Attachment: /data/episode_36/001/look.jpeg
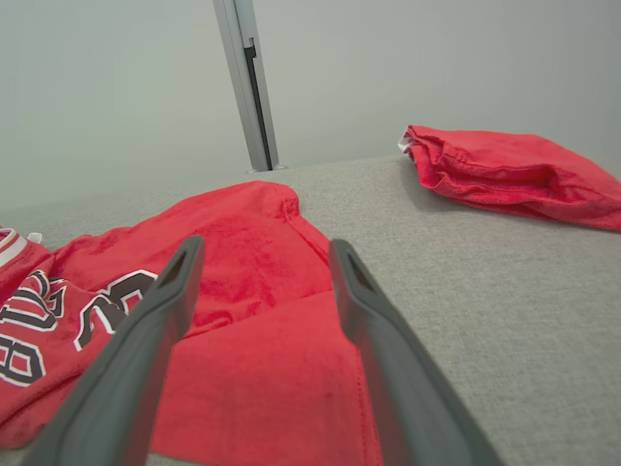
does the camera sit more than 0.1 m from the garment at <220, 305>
yes
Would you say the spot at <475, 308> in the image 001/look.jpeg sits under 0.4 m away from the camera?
yes
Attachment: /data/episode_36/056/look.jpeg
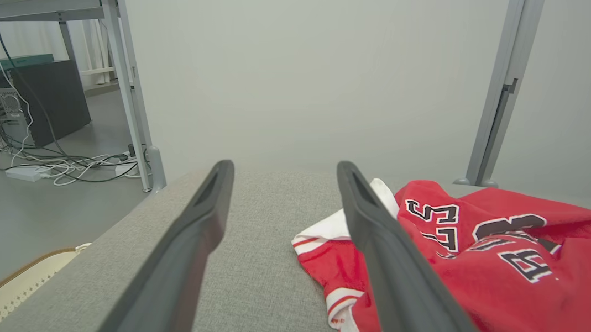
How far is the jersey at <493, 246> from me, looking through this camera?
0.211 m, roughly.
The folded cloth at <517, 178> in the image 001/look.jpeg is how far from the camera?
Depth: 0.259 m.
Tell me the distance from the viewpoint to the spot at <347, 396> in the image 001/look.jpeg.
Close to 0.140 m.
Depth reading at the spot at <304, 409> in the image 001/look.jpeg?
Close to 0.139 m.
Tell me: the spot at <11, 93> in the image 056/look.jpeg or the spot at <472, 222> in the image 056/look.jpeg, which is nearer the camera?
Pretty sure it's the spot at <472, 222> in the image 056/look.jpeg.
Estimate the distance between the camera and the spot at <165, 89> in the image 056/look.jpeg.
About 0.812 m from the camera.
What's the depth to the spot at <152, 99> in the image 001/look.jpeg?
0.602 m from the camera.
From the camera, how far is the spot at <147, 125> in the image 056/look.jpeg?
Somewhere near 0.888 m.
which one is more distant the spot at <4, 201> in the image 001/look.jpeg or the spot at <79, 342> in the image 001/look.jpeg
The spot at <4, 201> in the image 001/look.jpeg is the more distant one.
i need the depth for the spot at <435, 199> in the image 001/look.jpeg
I'd estimate 0.299 m.
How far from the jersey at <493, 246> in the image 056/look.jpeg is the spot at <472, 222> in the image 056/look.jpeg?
Best guess: 0.070 m.
